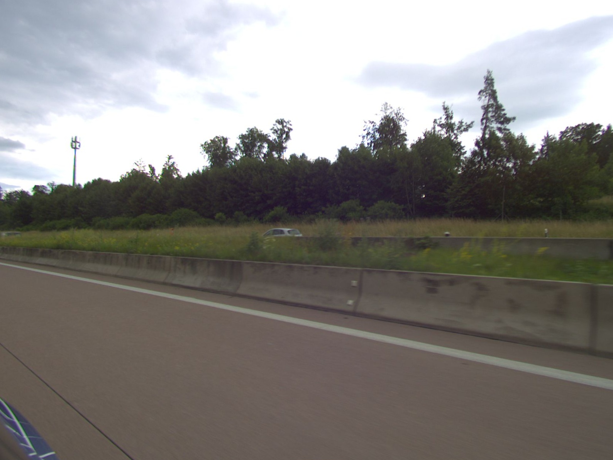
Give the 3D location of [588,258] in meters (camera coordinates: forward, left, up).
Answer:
(6.33, -4.77, -0.46)

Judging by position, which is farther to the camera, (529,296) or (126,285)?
(126,285)

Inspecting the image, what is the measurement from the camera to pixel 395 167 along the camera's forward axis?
49.1m

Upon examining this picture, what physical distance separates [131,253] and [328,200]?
43.3 m

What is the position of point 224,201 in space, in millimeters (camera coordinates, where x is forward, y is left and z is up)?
(68486, 14360, 4852)

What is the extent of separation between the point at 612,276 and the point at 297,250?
6.57m

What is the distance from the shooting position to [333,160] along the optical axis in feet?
174

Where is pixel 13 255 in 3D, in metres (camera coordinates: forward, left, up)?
(24.86, 18.31, -1.54)

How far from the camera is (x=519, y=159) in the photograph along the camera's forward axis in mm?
37085

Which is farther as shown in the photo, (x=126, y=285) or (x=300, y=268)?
(x=126, y=285)

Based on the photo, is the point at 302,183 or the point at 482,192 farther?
the point at 302,183

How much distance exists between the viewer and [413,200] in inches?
1840

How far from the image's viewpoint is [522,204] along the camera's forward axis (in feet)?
121

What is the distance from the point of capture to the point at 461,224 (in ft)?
108

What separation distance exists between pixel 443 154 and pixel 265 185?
2851 centimetres

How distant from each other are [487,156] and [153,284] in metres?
36.6

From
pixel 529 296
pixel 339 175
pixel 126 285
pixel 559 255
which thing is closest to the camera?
pixel 529 296

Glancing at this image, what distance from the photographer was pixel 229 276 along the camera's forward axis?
31.7 feet

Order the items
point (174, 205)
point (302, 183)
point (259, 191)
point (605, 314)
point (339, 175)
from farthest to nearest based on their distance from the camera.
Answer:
1. point (174, 205)
2. point (259, 191)
3. point (302, 183)
4. point (339, 175)
5. point (605, 314)

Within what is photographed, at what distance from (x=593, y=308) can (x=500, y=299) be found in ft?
3.53

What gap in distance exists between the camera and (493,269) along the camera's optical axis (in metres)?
6.10

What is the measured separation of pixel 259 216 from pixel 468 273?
6111 centimetres

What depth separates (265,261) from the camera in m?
9.12
